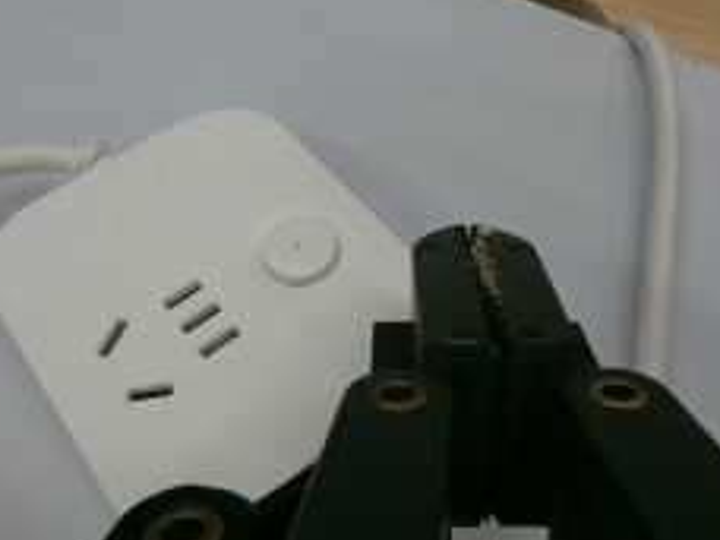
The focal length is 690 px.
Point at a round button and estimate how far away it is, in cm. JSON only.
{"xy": [298, 251], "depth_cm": 13.0}
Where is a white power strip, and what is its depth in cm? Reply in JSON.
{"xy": [197, 276], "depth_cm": 12.9}
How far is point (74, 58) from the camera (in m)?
0.20
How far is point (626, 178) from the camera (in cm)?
18.6
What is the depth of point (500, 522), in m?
0.08
